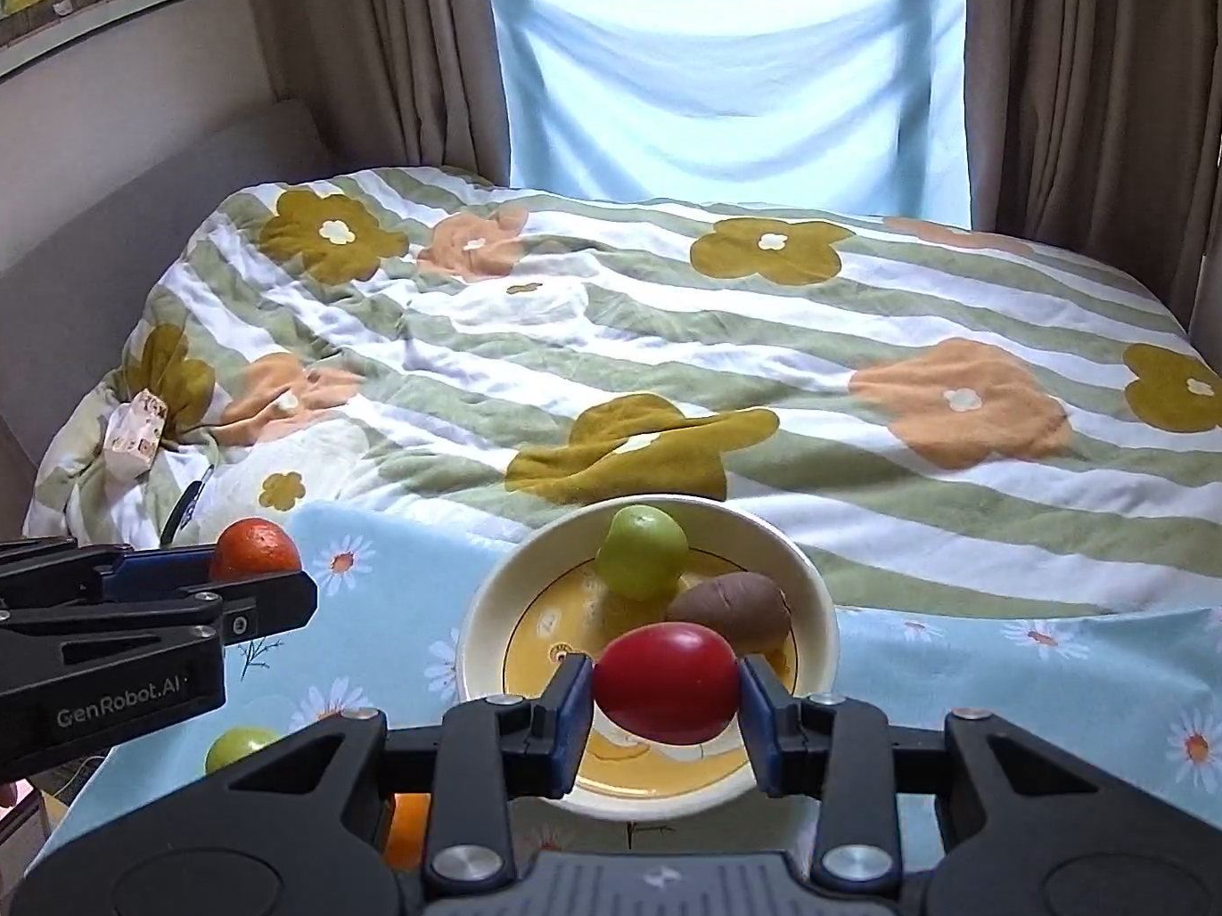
Input: Would turning the camera left swing it toward or away from the blue daisy cloth seen at (1144, 695)?
Output: away from
Input: If the camera may only move in a straight line, which of the red tomato seen at (668, 682) or the green apple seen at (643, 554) is the longer trip to bump?
Output: the green apple
Input: If the gripper always grabs whichever remaining object is closest to the camera, would it grab the red tomato seen at (668, 682) earlier than the green apple?
Output: yes
